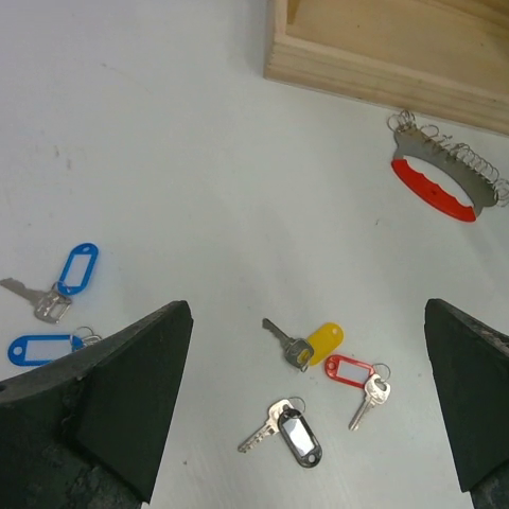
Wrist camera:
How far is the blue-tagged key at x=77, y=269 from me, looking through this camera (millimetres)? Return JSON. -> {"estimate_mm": 319}
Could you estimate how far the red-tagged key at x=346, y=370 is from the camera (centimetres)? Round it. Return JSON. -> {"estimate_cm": 36}
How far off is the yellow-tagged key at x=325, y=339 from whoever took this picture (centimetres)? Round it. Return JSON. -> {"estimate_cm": 37}
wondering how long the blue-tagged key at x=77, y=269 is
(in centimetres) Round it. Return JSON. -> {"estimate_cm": 5}
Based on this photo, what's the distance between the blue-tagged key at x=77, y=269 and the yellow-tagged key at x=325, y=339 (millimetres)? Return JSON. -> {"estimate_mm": 209}
